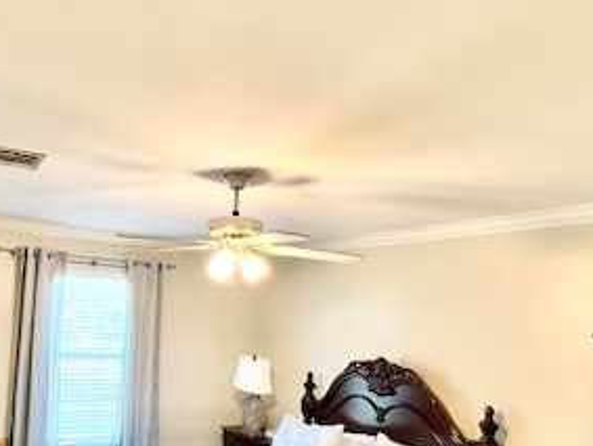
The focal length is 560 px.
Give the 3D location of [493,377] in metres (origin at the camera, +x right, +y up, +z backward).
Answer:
(1.16, -0.98, -3.69)

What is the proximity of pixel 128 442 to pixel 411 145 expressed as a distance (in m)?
3.68

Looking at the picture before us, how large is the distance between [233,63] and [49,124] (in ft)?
2.89

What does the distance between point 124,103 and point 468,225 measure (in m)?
2.68

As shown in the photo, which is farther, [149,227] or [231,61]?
[149,227]

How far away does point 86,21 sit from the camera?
4.63 feet

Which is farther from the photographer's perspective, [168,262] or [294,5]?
[168,262]

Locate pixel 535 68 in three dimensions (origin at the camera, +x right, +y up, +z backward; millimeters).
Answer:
(618, 409, -1763)

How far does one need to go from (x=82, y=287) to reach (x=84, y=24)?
364 centimetres

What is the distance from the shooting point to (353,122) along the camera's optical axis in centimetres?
213

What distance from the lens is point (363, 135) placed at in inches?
88.9

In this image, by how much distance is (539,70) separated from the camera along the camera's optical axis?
1.78 m

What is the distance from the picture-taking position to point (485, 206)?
348 centimetres

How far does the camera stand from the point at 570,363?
3372 millimetres

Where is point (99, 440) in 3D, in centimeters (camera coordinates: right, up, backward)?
(-174, -193, -451)

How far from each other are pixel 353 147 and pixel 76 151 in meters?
1.20

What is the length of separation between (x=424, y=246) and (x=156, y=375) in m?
2.53

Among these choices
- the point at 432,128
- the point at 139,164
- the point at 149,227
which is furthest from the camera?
the point at 149,227

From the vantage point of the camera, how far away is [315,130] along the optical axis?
2201mm

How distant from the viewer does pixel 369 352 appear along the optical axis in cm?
451

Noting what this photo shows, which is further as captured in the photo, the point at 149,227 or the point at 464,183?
the point at 149,227

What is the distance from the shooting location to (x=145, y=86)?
1.79m

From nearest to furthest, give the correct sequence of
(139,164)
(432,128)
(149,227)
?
(432,128), (139,164), (149,227)
